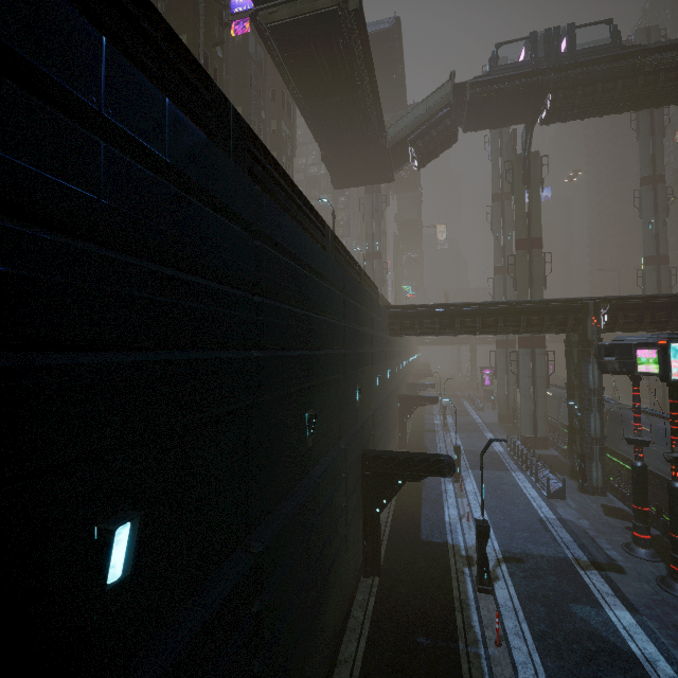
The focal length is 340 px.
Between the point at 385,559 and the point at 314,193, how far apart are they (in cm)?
6861

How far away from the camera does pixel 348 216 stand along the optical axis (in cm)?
6662

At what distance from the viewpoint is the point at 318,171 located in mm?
66875

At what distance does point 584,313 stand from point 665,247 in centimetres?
2719

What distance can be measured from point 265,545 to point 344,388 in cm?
687

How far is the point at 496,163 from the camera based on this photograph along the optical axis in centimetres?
4181

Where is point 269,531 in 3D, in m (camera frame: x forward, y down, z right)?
(5.99, 3.40, -1.23)

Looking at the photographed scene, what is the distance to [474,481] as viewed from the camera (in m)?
23.3

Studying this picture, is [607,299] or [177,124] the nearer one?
[177,124]

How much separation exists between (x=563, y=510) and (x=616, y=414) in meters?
9.88

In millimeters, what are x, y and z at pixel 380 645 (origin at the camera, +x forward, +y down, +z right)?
(10453, 9457, 1290)

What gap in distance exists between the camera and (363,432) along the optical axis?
47.5ft

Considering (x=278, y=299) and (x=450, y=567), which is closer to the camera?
(x=278, y=299)

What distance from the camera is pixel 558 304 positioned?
23.4 metres

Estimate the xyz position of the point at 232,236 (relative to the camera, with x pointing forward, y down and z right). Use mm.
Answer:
(4859, -1465, -1526)

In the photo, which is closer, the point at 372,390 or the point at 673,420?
the point at 673,420

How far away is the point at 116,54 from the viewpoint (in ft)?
10.0

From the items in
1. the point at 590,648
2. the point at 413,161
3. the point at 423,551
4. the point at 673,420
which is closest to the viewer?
the point at 590,648

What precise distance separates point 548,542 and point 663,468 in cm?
895

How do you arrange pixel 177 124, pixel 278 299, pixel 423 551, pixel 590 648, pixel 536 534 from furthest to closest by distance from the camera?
pixel 536 534 → pixel 423 551 → pixel 590 648 → pixel 278 299 → pixel 177 124

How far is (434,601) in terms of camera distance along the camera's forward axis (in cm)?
1228

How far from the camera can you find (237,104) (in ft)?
83.1

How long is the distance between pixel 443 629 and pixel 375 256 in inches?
1566
